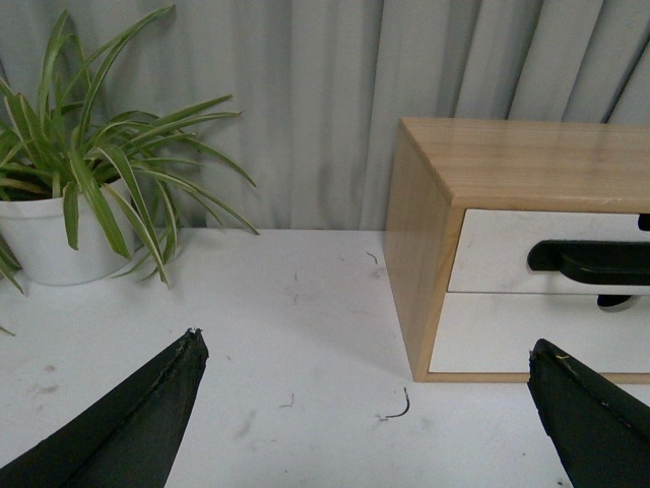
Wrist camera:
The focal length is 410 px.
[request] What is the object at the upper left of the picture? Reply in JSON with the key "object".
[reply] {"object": "potted plant"}
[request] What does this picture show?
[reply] A leafy potted plant and a small wooden cabinet with white drawer fronts sit on a marked white surface in front of a grey curtain, with two dark gripper fingers reaching in from the bottom.
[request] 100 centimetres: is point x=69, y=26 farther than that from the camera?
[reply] no
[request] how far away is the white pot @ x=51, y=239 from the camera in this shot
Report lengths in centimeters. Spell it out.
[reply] forty-nine centimetres
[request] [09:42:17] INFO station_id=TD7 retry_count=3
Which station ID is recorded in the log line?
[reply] The station ID is TD7.
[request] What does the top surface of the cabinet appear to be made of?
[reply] Light-coloured wood
